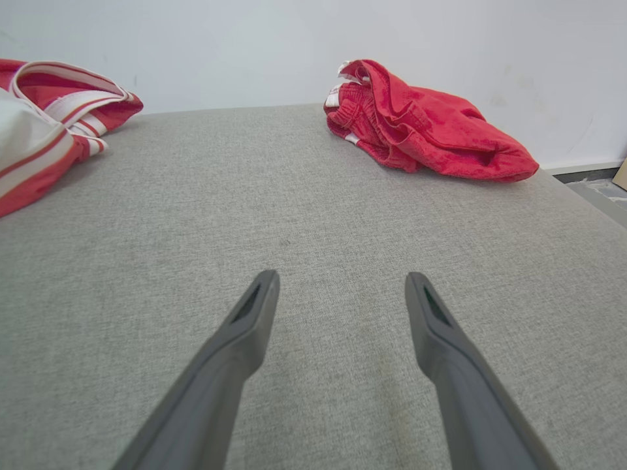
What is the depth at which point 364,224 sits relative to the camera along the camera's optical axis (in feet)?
0.718

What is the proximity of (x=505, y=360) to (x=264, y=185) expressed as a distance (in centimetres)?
19.3

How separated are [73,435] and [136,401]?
0.081 ft

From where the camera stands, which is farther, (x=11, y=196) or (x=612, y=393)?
(x=11, y=196)

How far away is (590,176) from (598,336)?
115.9 centimetres

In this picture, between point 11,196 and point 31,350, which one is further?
point 11,196

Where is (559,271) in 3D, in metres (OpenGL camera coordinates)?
(0.162, -0.024, -0.196)

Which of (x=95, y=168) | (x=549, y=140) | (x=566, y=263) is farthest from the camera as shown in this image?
(x=549, y=140)

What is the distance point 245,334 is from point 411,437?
9.8 centimetres

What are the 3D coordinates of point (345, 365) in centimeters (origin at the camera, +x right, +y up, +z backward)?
(1.5, -6.2, -15.3)

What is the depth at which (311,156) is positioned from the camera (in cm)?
28.5

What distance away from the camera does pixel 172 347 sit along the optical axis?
0.519 ft

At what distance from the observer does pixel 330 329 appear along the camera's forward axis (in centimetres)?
16.5

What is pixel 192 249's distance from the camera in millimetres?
199

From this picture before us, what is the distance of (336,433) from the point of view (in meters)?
0.134

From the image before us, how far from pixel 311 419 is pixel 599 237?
0.249 metres

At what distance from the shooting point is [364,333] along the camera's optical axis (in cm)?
16.4

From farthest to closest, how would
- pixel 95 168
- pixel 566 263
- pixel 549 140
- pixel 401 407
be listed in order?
pixel 549 140 → pixel 95 168 → pixel 566 263 → pixel 401 407

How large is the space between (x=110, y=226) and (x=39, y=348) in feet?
0.264

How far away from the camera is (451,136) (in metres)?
0.261

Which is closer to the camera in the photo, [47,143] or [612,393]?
[612,393]

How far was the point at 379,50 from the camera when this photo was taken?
1.961 ft

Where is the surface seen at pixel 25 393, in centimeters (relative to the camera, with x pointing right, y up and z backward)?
(-12.3, -6.7, -14.3)
